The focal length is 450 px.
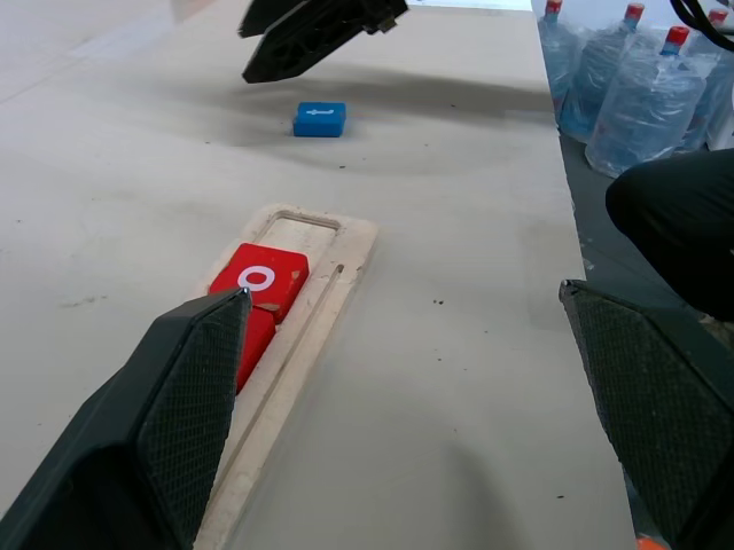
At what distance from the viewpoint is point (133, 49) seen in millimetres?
391

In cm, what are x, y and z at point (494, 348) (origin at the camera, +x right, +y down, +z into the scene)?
(4.6, 2.7, 16.4)

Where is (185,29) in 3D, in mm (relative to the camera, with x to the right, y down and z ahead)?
(-176, -236, 435)

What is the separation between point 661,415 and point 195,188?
22.7 cm

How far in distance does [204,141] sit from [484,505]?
0.244 metres

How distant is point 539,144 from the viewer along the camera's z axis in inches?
10.79

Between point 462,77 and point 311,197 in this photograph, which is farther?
point 462,77

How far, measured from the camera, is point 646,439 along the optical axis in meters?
0.071

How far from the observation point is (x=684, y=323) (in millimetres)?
70

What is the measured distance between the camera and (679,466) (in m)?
0.064

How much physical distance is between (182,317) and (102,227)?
6.70 inches

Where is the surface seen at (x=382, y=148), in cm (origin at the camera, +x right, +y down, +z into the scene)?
(0.9, -7.4, 26.8)

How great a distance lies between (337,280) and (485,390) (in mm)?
73

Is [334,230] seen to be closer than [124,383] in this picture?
No

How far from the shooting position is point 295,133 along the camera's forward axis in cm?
27.6

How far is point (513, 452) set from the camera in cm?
13.7

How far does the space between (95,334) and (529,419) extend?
0.519 ft

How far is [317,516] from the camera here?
0.403 feet

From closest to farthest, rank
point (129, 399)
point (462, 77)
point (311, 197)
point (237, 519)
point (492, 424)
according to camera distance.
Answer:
point (129, 399), point (237, 519), point (492, 424), point (311, 197), point (462, 77)

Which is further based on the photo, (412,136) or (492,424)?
(412,136)

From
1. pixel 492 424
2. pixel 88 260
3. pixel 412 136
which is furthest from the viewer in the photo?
pixel 412 136

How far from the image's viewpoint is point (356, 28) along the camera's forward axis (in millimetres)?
266

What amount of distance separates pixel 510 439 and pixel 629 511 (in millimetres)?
36
